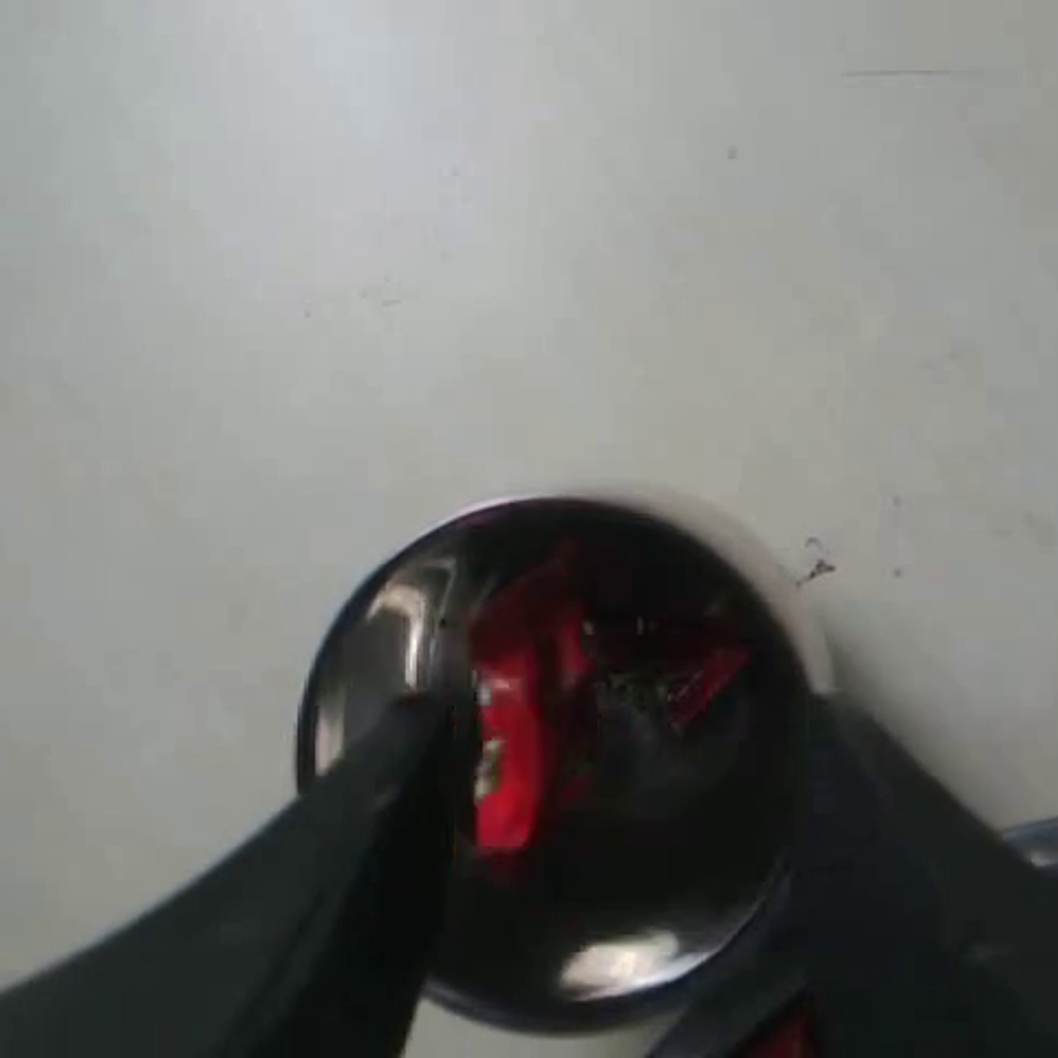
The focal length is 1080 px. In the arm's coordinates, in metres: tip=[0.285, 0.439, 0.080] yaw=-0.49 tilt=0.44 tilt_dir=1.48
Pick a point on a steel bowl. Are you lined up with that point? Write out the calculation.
Steel bowl: at (649, 891)
Going straight down, the gripper lands at: (684, 695)
Error right in the picture ≈ -0.002 m
Error up in the picture ≈ -0.025 m
Picture right, in the arm's axes = (cos(yaw), sin(yaw)) = (cos(-0.49), sin(-0.49)) = (0.882, -0.471)
Picture up, in the arm's axes = (-sin(yaw), cos(yaw)) = (0.471, 0.882)
Move = error right * picture right + error up * picture up = -0.002 * (0.882, -0.471) + (-0.025) * (0.471, 0.882) = (-0.014, -0.021) m
Target = tip + move = (0.285, 0.439) + (-0.014, -0.021) = (0.271, 0.418) m
Distance to move = sqrt((-0.014)^2 + (-0.021)^2) = 0.025 m
Lined up (within 0.02 m)? 0.025 >= 0.02, so no
